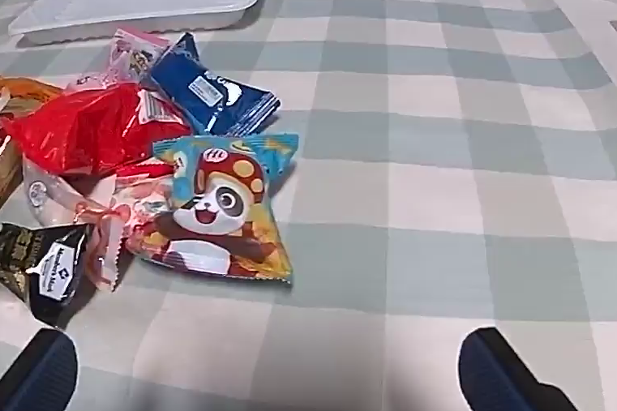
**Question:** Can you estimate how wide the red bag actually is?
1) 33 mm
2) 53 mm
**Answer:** 2

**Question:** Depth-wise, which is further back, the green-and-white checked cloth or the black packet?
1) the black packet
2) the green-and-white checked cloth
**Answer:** 2

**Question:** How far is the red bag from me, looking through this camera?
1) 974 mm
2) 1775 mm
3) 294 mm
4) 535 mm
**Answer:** 3

